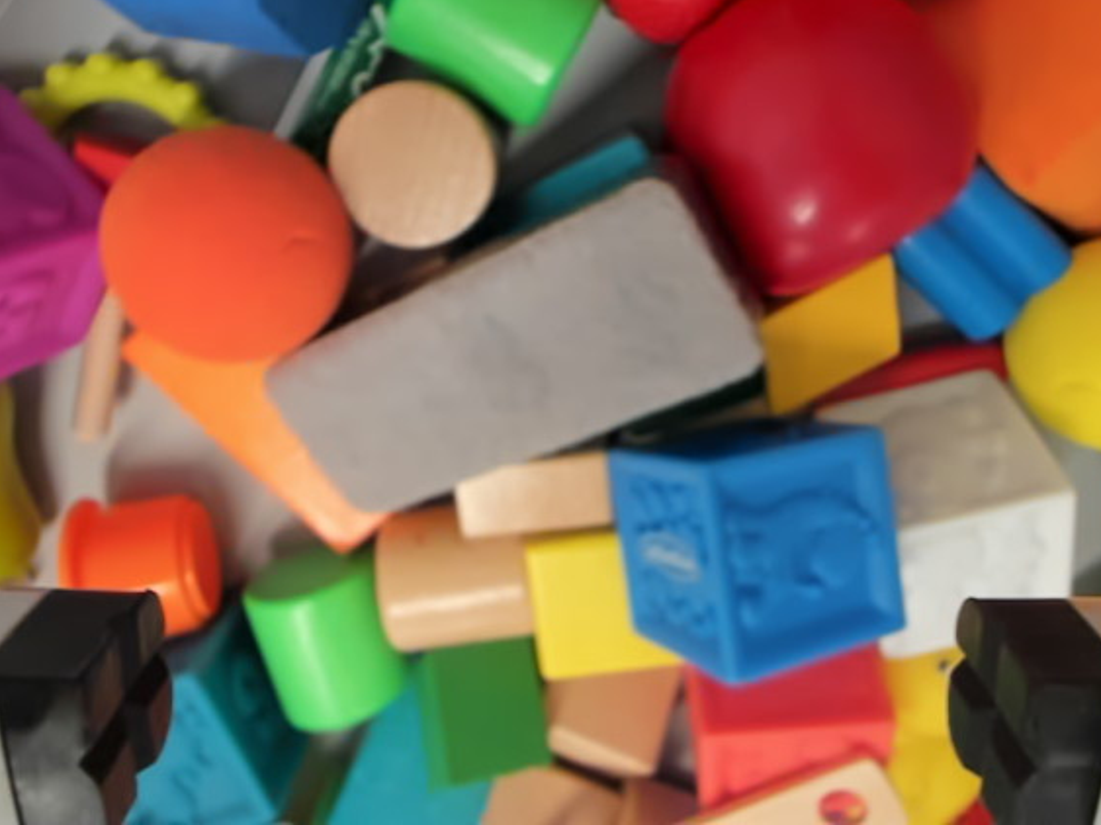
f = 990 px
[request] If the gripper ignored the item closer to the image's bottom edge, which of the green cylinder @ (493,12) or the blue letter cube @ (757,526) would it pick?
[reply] the green cylinder
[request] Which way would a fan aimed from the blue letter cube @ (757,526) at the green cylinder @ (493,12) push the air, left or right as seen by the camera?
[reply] left
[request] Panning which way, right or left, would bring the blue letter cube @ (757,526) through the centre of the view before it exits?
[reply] right
